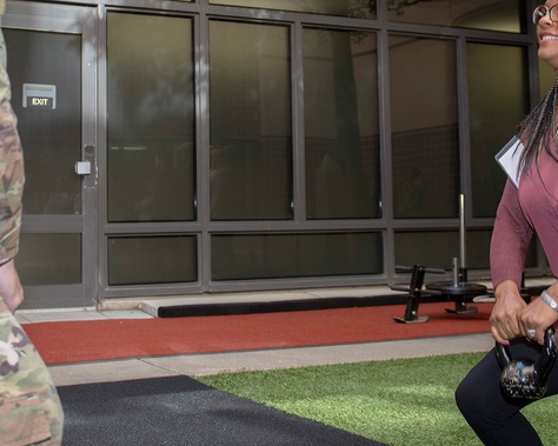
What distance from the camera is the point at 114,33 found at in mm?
8484

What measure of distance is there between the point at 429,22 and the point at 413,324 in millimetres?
3661

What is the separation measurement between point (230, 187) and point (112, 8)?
76.4 inches

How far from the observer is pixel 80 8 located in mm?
8314

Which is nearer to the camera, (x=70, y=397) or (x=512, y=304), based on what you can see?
(x=512, y=304)

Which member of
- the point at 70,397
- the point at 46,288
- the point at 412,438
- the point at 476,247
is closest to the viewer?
the point at 412,438

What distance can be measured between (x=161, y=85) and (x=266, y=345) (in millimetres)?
3045

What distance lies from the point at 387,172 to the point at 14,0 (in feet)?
12.8

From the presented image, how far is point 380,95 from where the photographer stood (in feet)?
31.5

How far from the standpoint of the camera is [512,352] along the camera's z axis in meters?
2.44

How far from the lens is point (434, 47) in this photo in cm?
1001

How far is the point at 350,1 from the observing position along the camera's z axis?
31.4 ft

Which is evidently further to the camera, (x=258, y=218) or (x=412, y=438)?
(x=258, y=218)

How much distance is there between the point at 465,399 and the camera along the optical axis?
2604 mm

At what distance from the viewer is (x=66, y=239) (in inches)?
326

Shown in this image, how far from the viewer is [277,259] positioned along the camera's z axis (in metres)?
9.18

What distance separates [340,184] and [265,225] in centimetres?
94

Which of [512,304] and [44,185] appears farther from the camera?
[44,185]

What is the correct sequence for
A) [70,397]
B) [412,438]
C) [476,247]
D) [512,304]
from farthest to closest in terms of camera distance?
[476,247]
[70,397]
[412,438]
[512,304]

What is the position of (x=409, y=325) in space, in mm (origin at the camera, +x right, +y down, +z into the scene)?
(1040, 814, 7728)

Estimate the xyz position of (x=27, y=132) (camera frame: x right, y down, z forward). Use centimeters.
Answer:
(-212, -77, 813)

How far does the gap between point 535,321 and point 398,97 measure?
7606 mm

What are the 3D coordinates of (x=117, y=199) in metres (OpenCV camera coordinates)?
(-1.42, -0.21, 8.50)
